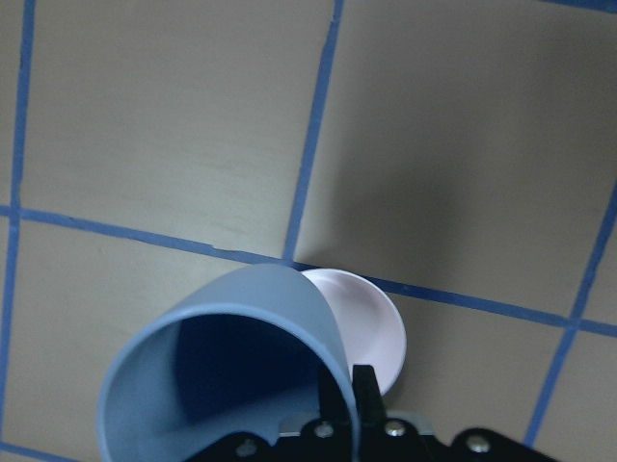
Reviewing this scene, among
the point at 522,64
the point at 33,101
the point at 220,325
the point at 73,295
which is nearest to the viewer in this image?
the point at 220,325

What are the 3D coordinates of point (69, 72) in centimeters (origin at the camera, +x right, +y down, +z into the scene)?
(-20.1, -12.9, 36.7)

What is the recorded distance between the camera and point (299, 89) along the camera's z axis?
1.174ft

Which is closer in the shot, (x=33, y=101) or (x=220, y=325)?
(x=220, y=325)

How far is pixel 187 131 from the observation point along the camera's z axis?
37.2 centimetres

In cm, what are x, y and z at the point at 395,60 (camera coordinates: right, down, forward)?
(6.1, -13.1, 34.7)

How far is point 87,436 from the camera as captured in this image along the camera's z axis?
0.453 meters

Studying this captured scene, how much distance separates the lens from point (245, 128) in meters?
0.368

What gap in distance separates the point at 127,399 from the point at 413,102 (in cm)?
28.9

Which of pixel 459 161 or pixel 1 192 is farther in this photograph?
pixel 1 192

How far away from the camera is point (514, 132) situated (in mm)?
354

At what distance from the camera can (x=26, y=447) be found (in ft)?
1.503

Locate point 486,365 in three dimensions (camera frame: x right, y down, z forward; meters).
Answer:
(0.151, 0.120, 0.401)

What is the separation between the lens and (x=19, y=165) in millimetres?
388

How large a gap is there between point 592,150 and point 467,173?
0.097m

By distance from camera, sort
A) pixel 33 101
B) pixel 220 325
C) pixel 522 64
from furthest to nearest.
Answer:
pixel 33 101, pixel 522 64, pixel 220 325

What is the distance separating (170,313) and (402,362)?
0.879 feet

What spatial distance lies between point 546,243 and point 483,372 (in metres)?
0.127

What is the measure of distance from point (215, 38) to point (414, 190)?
0.199m

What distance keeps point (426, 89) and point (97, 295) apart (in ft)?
1.108

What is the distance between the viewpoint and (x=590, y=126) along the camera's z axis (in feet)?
1.143

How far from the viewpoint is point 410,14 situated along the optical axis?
339mm
